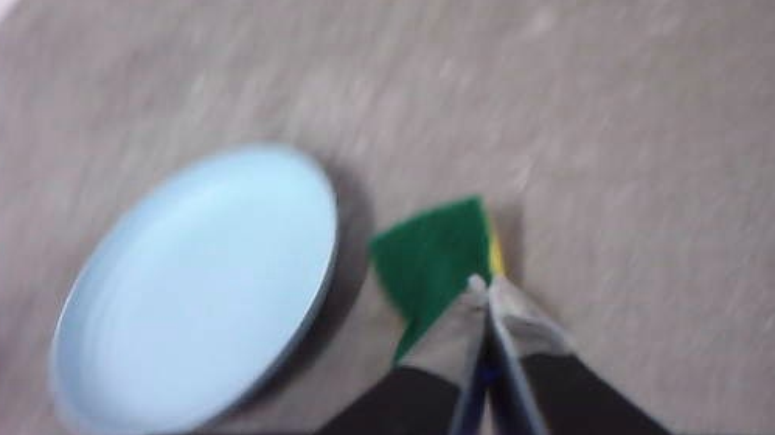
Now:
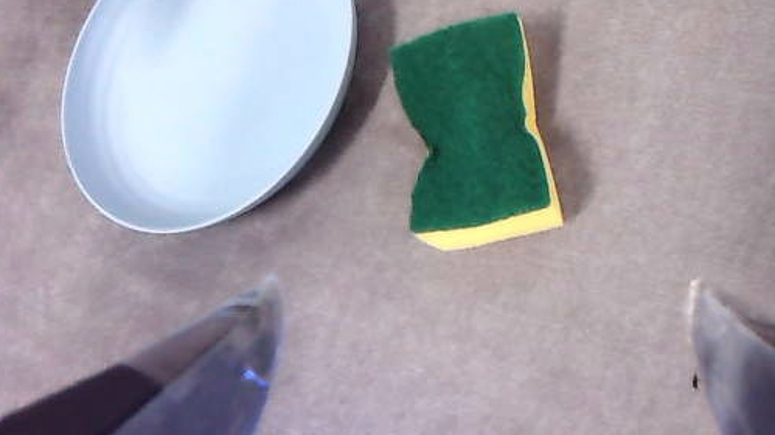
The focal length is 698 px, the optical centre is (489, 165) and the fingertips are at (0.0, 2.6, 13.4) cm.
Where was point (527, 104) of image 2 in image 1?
[496, 270]
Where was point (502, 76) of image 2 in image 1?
[470, 247]
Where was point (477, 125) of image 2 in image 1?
[450, 289]
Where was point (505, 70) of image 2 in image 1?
[472, 242]
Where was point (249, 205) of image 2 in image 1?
[231, 405]
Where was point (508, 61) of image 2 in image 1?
[475, 233]
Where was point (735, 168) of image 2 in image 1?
[693, 305]
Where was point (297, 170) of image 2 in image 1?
[280, 363]
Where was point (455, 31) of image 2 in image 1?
[426, 217]
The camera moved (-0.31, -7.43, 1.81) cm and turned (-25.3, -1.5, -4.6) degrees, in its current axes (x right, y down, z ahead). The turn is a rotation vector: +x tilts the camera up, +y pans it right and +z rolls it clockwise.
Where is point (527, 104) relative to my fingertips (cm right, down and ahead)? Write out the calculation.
Match in image 1: (496, 270)
Lens distortion: small
Corrected for the turn = (496, 270) rotated by (25.3, 1.5, 4.6) degrees = (519, -44)
Disparity in y = -44 - 104 = -148 px
Pixels from centre = -44 - 165 = -209 px
Depth = (focal length · move down - pixels from centre · move ahead) / disparity = (698 · (-7.43) - (-209) · 1.81) / (-148) = (-5186.14 - (-378.29)) / (-148) = -4807.85 / (-148) = 32.5 cm
Right of the camera = (x - centre x) · depth / focal length = (527 - 489) · 32.5 / 698 = 1.8 cm
Down from the camera = (y - centre y) · depth / focal length = (104 - 165) · 32.5 / 698 = -2.8 cm
From the fingertips = (right, down, depth) - fingertips = (1.8, -2.8, 32.5) - (0.0, 2.6, 13.4) = (1.8, -5.4, 19.1) cm
Is that point where the fingertips would close? no
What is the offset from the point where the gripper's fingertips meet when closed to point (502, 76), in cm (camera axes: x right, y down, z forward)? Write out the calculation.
Match in image 1: (470, 247)
Lens distortion: small
Corrected for the turn = (470, 247) rotated by (25.3, 1.5, 4.6) degrees = (494, -71)
Disparity in y = -71 - 76 = -147 px
Pixels from centre = -71 - 165 = -236 px
Depth = (focal length · move down - pixels from centre · move ahead) / disparity = (698 · (-7.43) - (-236) · 1.81) / (-147) = (-5186.14 - (-427.16)) / (-147) = -4758.98 / (-147) = 32.4 cm
Right of the camera = (x - centre x) · depth / focal length = (502 - 489) · 32.4 / 698 = 0.6 cm
Down from the camera = (y - centre y) · depth / focal length = (76 - 165) · 32.4 / 698 = -4.1 cm
From the fingertips = (right, down, depth) - fingertips = (0.6, -4.1, 32.4) - (0.0, 2.6, 13.4) = (0.6, -6.7, 19.0) cm
Is that point where the fingertips would close? no
